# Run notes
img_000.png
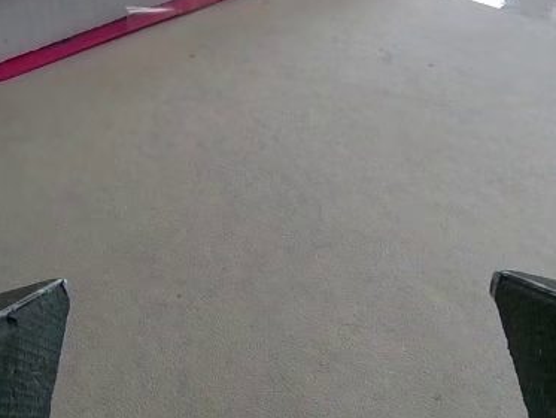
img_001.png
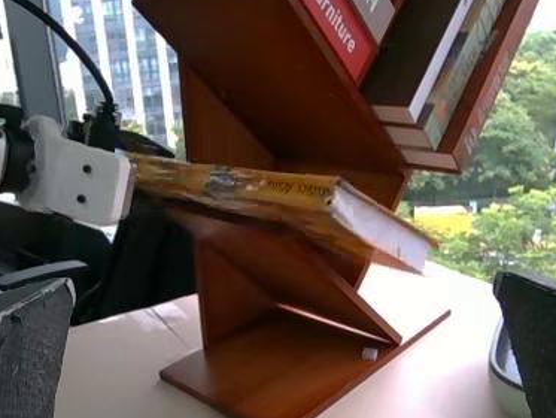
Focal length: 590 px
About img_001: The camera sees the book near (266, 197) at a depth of 33.0 centimeters.
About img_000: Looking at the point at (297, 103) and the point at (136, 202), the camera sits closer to the point at (136, 202).
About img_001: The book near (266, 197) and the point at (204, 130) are 18.6 centimeters apart.
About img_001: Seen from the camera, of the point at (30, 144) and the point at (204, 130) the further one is the point at (204, 130).
